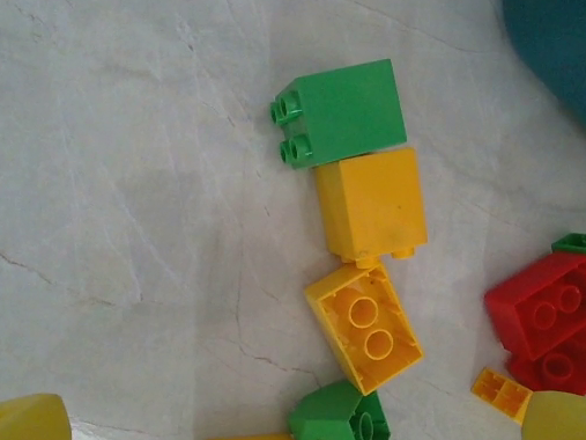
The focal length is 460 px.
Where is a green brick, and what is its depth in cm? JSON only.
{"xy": [340, 114], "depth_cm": 16.5}
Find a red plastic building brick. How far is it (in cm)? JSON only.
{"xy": [550, 299], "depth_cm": 21.4}
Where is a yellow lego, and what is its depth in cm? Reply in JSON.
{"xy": [369, 192], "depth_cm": 17.1}
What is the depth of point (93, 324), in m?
0.179
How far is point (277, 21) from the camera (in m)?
0.186
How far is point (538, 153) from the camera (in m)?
0.227
